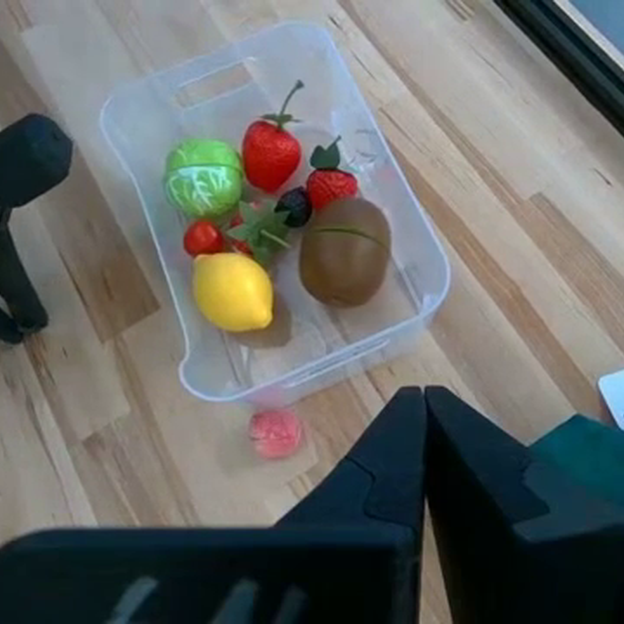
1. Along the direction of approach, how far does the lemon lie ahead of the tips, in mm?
212 mm.
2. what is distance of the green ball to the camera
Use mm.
352 mm.
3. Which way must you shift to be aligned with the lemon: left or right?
Left.
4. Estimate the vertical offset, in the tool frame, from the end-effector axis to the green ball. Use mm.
14 mm up.
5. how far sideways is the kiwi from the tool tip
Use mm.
25 mm to the left.
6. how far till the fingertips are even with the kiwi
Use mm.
213 mm.
